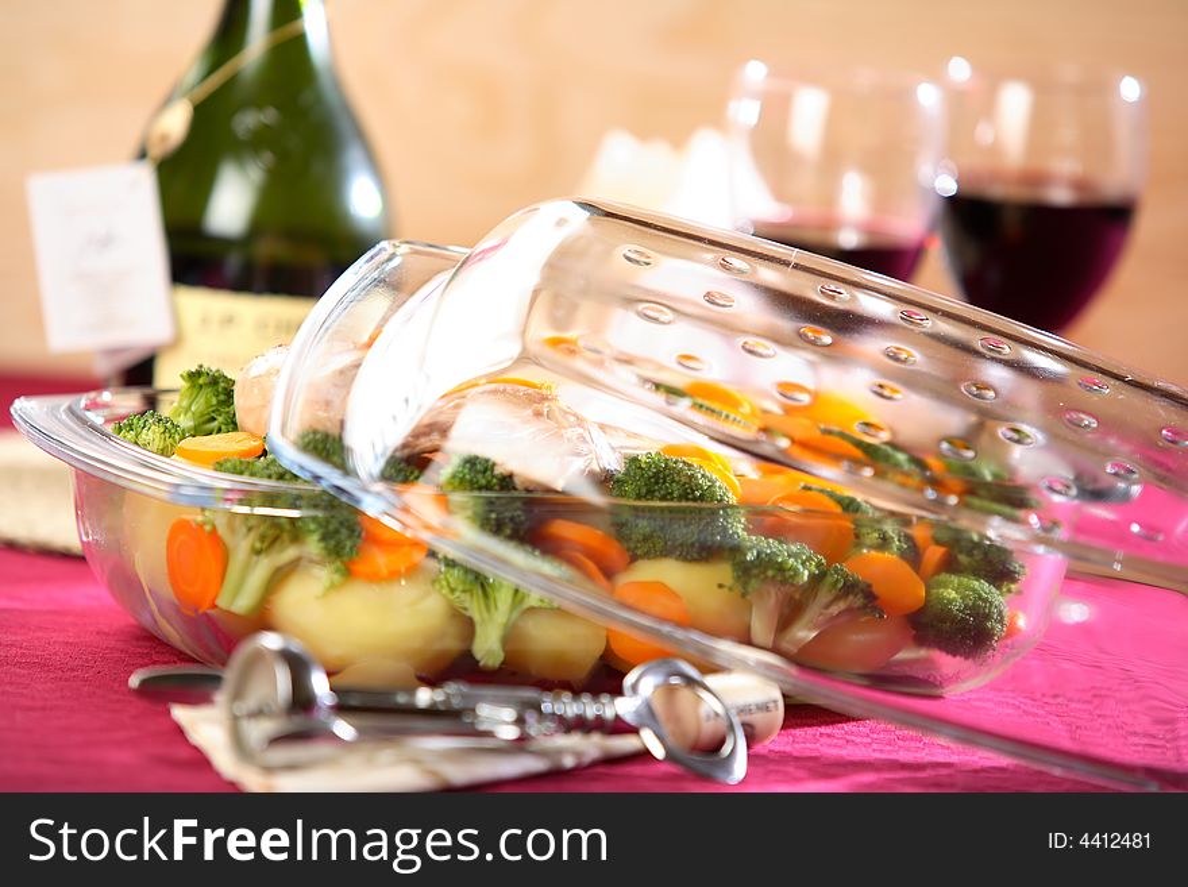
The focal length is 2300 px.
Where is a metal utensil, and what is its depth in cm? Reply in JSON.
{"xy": [317, 724], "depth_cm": 57.8}
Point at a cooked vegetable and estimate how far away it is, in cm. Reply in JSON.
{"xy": [371, 619], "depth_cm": 65.8}
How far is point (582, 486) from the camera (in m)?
0.66
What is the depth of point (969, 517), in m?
0.64
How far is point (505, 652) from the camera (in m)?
0.66
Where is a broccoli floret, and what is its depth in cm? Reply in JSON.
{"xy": [280, 536], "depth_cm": 65.8}
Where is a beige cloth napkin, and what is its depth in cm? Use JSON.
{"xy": [401, 758], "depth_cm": 60.4}
